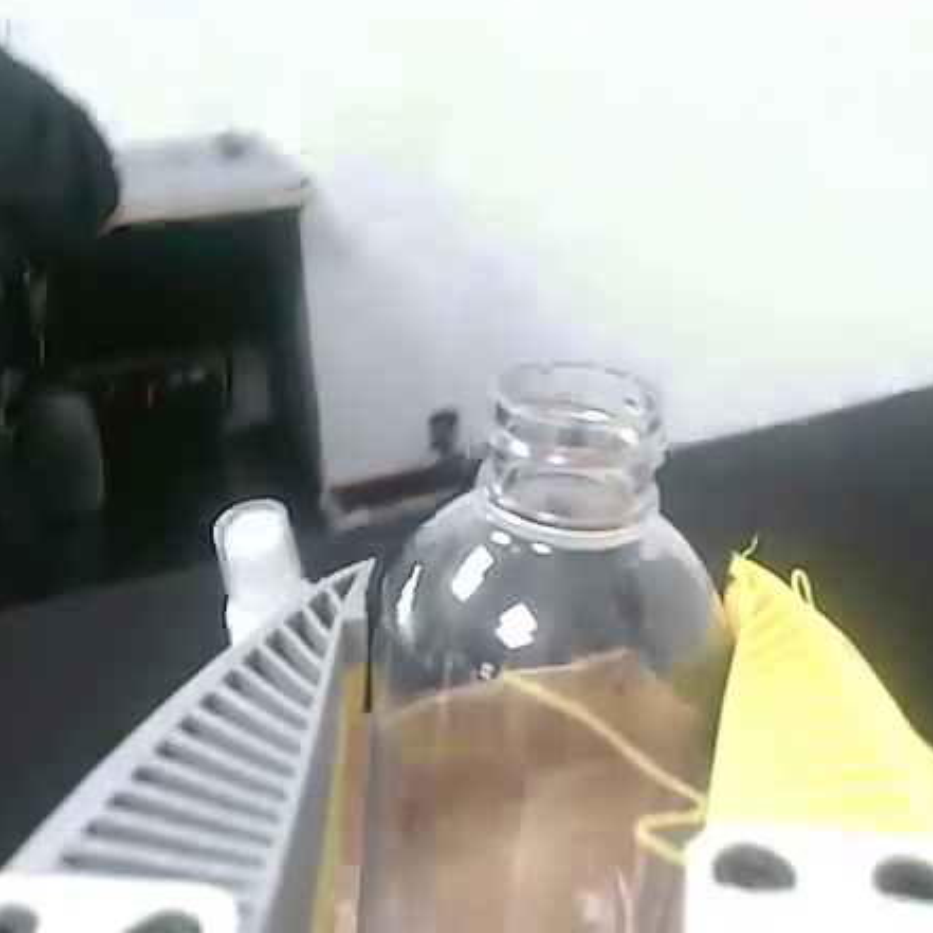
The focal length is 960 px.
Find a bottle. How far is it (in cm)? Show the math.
Pixel: (553, 637)
Edge pixels: (373, 644), (729, 657)
Apparent size = sqrt((729 - 373)**2 + (657 - 644)**2) = 356 px
Actual size ~ 4.2 cm
Depth = focal length * actual size / apparent size = 960 * 4.2 / 356 = 11.3 cm
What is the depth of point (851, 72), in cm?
87.5
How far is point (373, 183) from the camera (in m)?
1.592
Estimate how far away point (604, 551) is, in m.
0.108
